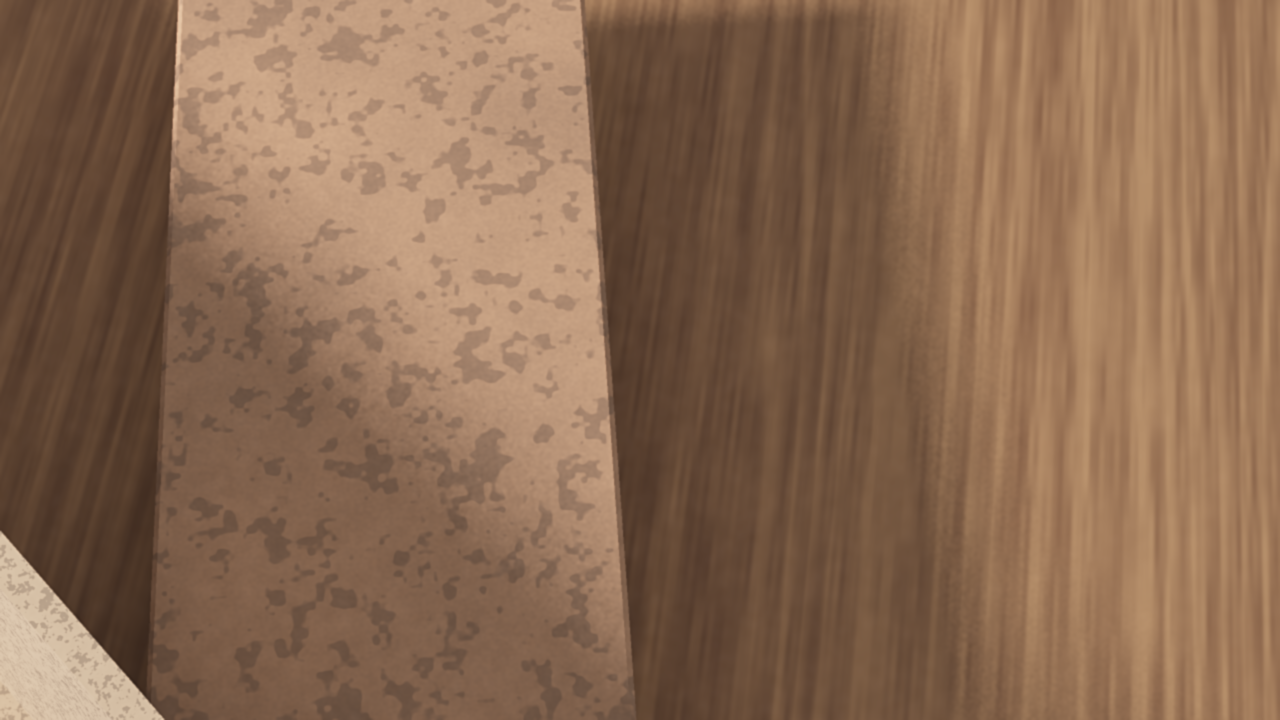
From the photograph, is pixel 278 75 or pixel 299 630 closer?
pixel 299 630

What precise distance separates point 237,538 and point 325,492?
0.046 ft

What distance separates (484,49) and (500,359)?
5.9cm

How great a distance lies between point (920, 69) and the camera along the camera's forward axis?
419mm

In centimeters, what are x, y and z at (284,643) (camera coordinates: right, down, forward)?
(-4.9, 3.9, 32.5)

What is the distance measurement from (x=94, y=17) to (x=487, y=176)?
0.098 m

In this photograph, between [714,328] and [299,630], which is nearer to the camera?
[299,630]

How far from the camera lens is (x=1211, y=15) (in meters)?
0.426

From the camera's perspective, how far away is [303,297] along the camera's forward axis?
355mm

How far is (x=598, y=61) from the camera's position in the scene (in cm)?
41.9

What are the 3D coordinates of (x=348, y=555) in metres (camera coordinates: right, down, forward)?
(-0.041, 0.028, 0.332)

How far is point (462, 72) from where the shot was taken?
378 mm

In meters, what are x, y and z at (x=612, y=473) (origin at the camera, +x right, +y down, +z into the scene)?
(-0.004, 0.016, 0.340)

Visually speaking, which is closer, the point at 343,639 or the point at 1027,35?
the point at 343,639

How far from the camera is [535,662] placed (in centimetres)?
32.4

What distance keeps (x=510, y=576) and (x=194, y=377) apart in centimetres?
5.8

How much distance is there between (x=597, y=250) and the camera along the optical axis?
360mm

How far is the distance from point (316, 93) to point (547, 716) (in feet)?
0.374

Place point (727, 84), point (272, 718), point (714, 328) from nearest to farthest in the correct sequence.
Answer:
point (272, 718) < point (714, 328) < point (727, 84)

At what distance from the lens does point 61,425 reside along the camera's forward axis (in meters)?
0.378

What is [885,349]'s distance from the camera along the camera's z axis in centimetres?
38.7

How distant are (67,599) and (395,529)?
6.1 centimetres

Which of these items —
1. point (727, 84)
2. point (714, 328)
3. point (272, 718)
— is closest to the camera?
point (272, 718)
